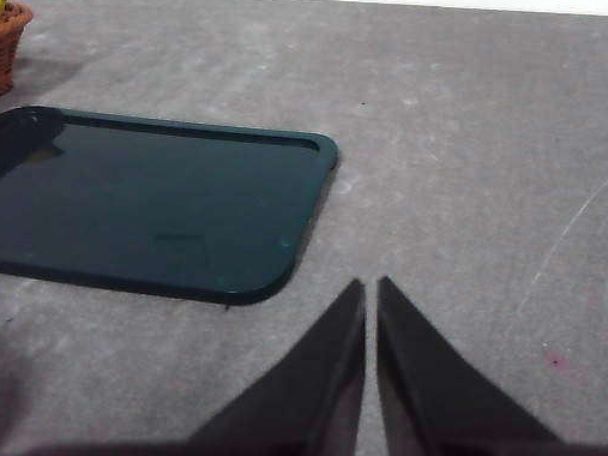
| TCP lateral offset to the tray at (x=143, y=203) (millimeters; use signs: + is right) | -139 |
| forward reach from the jaw tips to the tray at (x=143, y=203) (millimeters) | 199 |
